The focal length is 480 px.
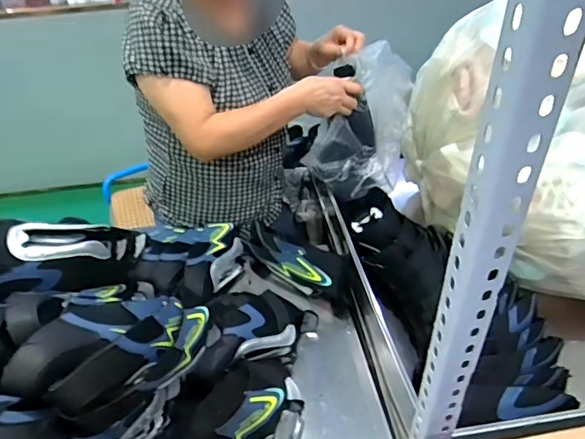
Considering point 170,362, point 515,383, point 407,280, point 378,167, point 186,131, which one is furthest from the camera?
point 378,167

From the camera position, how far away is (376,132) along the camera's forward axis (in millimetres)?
1009

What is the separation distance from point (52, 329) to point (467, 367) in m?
0.422

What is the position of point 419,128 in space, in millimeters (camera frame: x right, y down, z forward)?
(236, -169, 883)

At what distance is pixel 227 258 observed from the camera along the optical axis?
90.4cm

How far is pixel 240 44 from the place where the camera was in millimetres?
1007

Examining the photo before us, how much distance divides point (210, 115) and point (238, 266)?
29.8cm

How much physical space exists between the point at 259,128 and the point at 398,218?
31.4cm

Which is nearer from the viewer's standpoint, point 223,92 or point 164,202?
point 223,92

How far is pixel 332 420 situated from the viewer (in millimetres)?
722

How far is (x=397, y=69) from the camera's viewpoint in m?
1.048

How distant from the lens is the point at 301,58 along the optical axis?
3.669ft

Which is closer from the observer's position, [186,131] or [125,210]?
[186,131]

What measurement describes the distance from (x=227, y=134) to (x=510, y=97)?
26.38 inches

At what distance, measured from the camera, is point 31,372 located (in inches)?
18.09

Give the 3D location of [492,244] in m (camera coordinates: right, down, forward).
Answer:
(0.155, 0.020, 0.368)

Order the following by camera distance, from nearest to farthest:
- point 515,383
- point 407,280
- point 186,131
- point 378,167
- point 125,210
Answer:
point 515,383, point 407,280, point 186,131, point 378,167, point 125,210

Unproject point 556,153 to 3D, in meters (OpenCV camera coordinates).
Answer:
(0.367, -0.092, 0.664)

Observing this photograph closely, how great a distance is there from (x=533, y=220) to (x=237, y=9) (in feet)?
2.286

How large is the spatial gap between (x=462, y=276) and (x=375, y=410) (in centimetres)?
40.1

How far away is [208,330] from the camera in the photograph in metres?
0.655

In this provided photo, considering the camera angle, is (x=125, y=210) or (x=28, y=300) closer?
(x=28, y=300)

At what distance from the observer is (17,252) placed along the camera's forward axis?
630 mm
